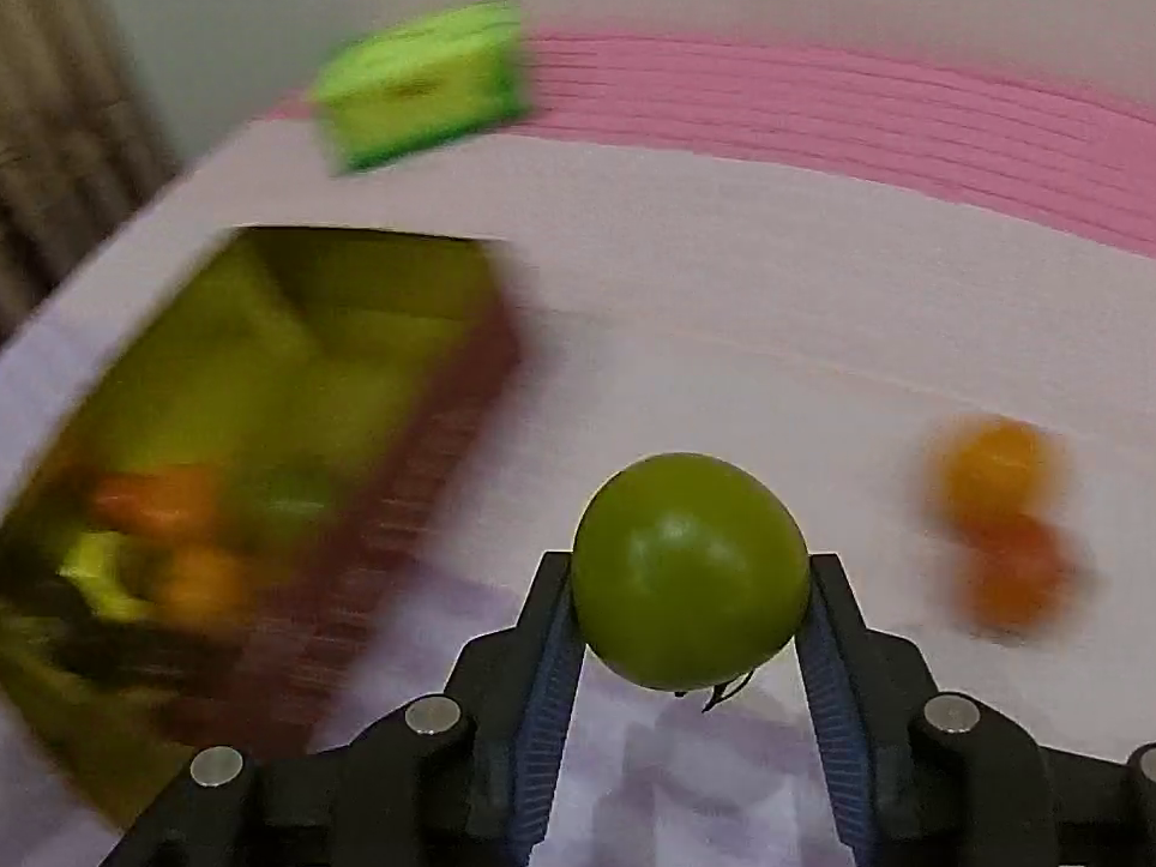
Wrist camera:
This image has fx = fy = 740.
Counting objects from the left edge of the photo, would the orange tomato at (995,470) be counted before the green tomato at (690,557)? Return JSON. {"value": "no"}
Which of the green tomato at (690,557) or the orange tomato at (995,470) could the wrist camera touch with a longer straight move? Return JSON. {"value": "the orange tomato"}
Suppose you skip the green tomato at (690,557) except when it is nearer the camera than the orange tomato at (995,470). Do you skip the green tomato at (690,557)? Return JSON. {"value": "no"}
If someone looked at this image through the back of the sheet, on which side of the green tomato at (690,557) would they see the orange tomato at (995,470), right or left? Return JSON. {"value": "left"}
